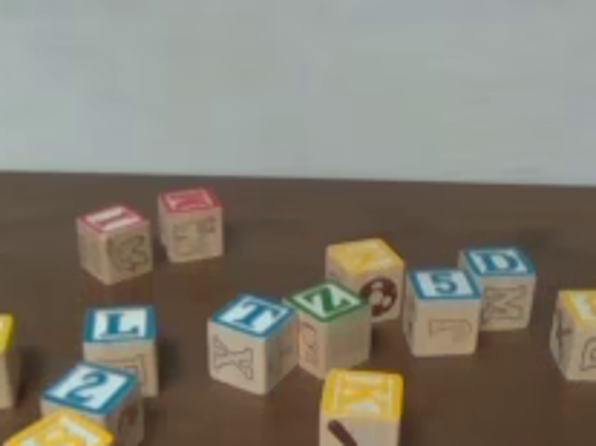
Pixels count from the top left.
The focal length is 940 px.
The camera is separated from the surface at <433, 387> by 0.41 metres.
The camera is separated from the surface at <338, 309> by 0.42 metres.
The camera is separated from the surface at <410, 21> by 0.58 metres.
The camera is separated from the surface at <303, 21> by 0.59 metres.
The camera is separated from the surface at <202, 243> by 0.52 metres.
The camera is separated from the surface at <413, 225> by 0.57 metres.
